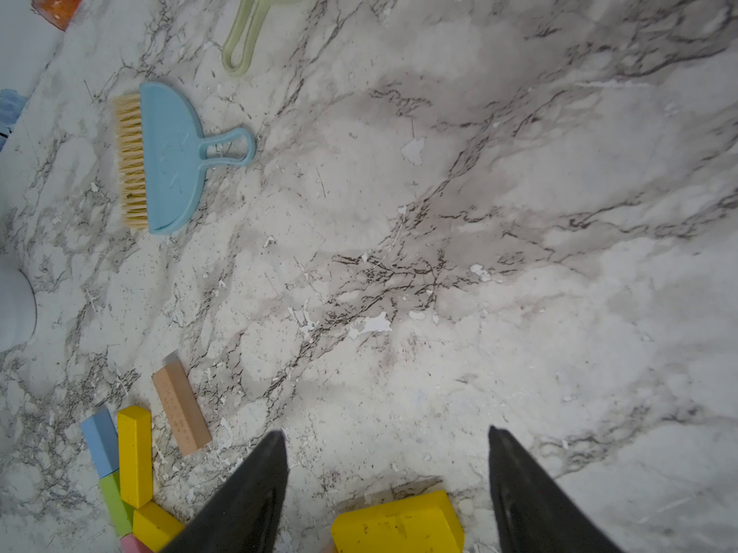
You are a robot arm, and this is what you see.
[request] I need the distance from the fingertips to the slanted yellow block at <157, 526>.
[A] 13.8 in
[B] 55.9 in
[C] 27.8 in
[reply] A
[request] Move the end effector until it points at the green dustpan handle at <236, 70> — how far in each direction, sideways and vertical?
[A] 4.3 in right / 4.4 in down
[B] 4.3 in left / 4.4 in down
[C] 4.3 in right / 4.4 in up
[D] 4.3 in left / 4.4 in up
[reply] D
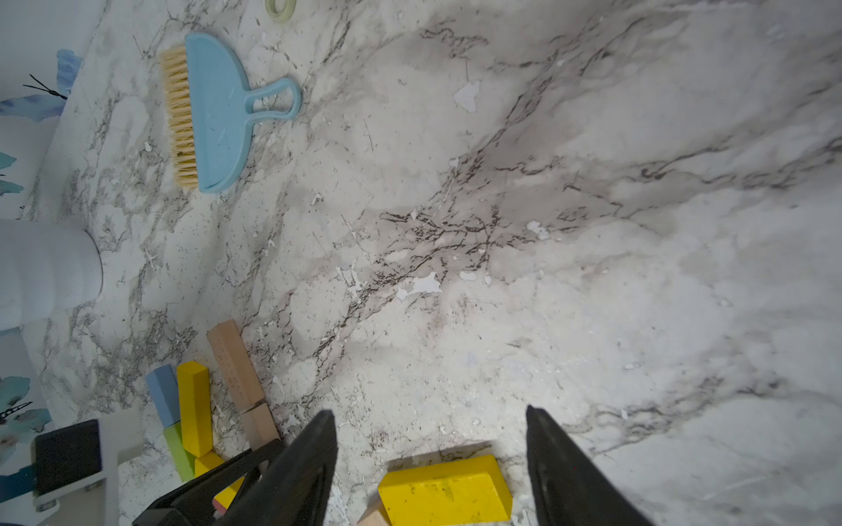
[request] I need the distance from the fingertips to the tan block at <223, 336>.
[A] 9.9 in
[B] 3.7 in
[C] 6.1 in
[reply] A
[request] Move the end effector until it points at the green block at <185, 461> — how far in each direction, sideways and vertical?
[A] 10.3 in right / 9.5 in down
[B] 10.3 in right / 9.5 in up
[C] 10.3 in left / 9.5 in up
[D] 10.3 in left / 9.5 in down
[reply] D
